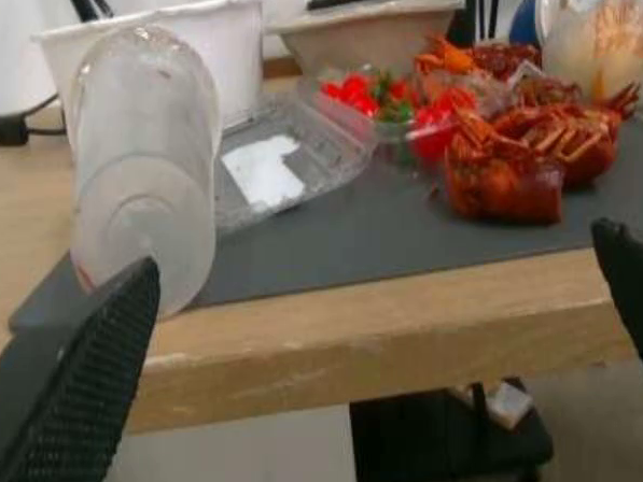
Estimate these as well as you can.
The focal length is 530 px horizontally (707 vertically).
1. Please give distance of the spot at pixel (393, 467) from the spot at pixel (13, 165).
A. 2.136 metres B. 0.555 metres C. 0.869 metres D. 1.363 metres
C
2. Estimate depth: the spot at pixel (393, 467).
A. 1.127 metres B. 1.723 metres C. 2.635 metres
A
3. In this image, which is closer: the spot at pixel (150, 350) or the spot at pixel (621, 388)?
A. the spot at pixel (150, 350) B. the spot at pixel (621, 388)
A
4. Which is closest to the camera between the spot at pixel (47, 272) and the spot at pixel (255, 187)?
A. the spot at pixel (255, 187) B. the spot at pixel (47, 272)
B
5. What's the camera depth reading for the spot at pixel (13, 165)?
A. 0.903 metres B. 0.519 metres
B
6. From the camera's point of view, is the spot at pixel (391, 450) more than 0.9 metres away?
A. Yes B. No
A
7. how far is it the spot at pixel (621, 388) to the spot at pixel (255, 187)
A. 1.324 metres B. 2.049 metres C. 0.856 metres D. 0.553 metres
A
